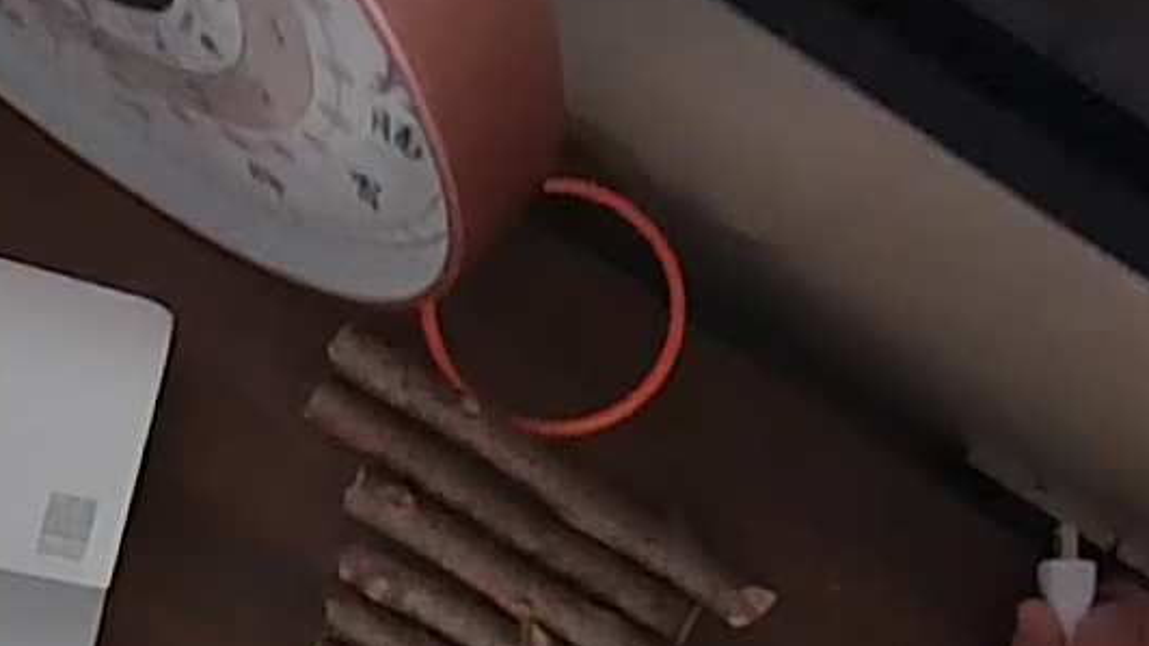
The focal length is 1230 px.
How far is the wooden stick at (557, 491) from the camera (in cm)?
48.9
